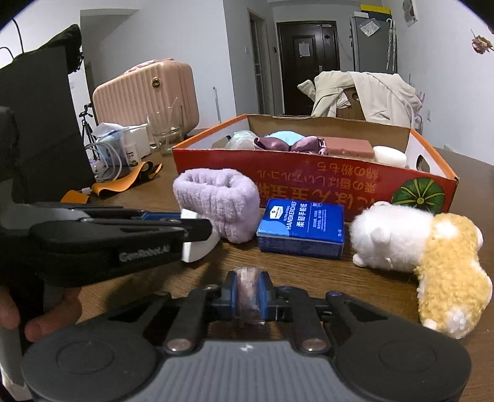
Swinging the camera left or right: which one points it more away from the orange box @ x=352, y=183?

Left

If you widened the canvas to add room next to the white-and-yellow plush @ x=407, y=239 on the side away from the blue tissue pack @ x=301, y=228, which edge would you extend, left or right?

Right

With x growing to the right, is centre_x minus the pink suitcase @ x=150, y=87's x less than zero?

No

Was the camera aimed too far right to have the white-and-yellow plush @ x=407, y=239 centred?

No

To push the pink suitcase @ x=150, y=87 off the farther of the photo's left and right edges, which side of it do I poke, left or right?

Left

